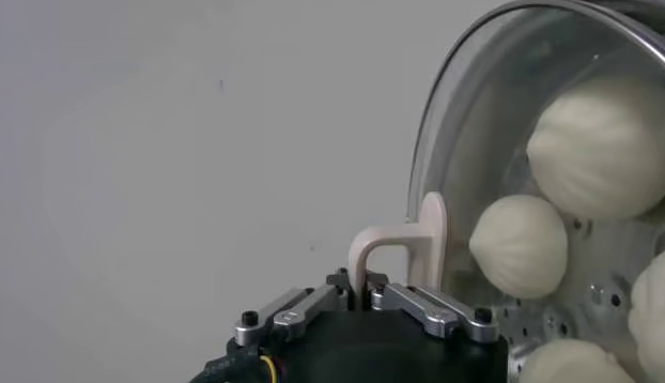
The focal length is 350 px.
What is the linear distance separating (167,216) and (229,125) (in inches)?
6.23

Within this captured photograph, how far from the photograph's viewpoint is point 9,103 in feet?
1.565

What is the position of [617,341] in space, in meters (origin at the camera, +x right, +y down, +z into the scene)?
(0.166, 0.087, 0.199)

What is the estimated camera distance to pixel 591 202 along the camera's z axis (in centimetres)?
18.2

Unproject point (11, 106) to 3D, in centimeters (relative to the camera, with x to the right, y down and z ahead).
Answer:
(-43.5, -11.5, 47.8)

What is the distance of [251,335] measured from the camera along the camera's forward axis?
156mm

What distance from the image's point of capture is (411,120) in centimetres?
49.8

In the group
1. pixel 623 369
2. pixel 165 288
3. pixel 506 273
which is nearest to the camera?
pixel 623 369

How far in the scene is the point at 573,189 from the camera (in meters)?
0.186

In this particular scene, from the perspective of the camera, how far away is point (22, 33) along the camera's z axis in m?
0.464

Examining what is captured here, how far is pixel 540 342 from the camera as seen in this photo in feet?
0.894

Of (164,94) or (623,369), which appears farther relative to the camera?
(164,94)

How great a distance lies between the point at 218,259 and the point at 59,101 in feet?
0.997

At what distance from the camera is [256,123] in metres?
0.489

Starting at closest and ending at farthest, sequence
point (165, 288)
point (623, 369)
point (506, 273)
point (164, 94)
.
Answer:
point (623, 369) → point (506, 273) → point (164, 94) → point (165, 288)

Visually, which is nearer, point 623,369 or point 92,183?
point 623,369

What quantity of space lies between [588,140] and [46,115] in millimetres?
609

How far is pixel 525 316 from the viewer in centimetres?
28.5

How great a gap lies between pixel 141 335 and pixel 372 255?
368 mm

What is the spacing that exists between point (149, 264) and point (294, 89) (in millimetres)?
329

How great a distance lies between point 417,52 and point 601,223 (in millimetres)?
348

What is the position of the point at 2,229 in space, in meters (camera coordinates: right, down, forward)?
(-0.470, 0.054, 0.502)

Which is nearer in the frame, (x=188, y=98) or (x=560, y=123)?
(x=560, y=123)
